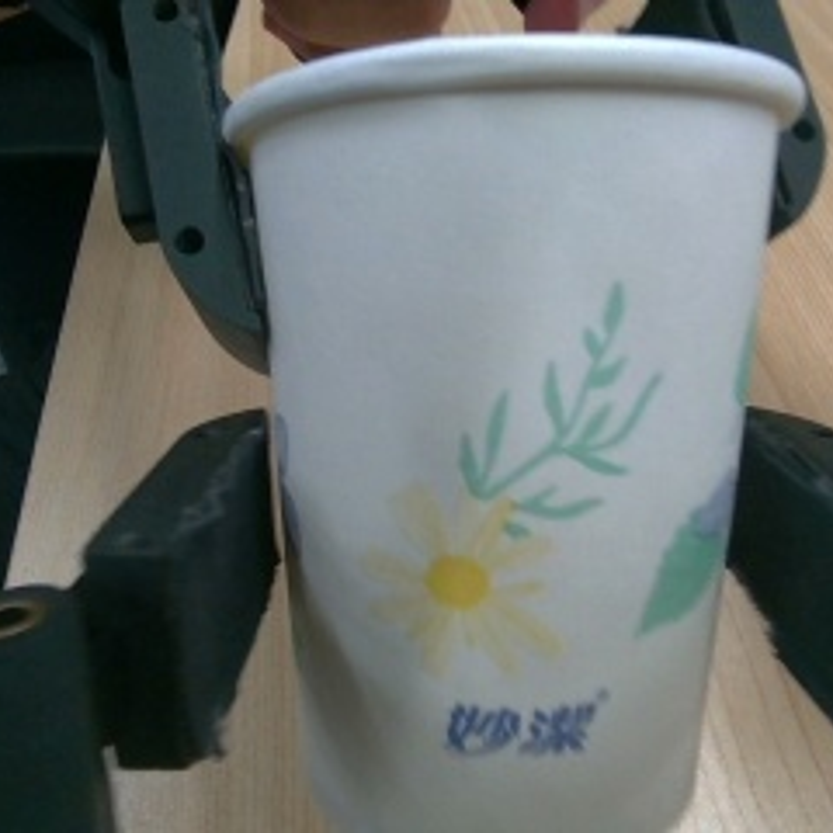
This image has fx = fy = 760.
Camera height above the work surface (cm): 18.4
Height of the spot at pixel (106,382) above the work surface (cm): 0.0
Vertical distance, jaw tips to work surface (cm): 9.2
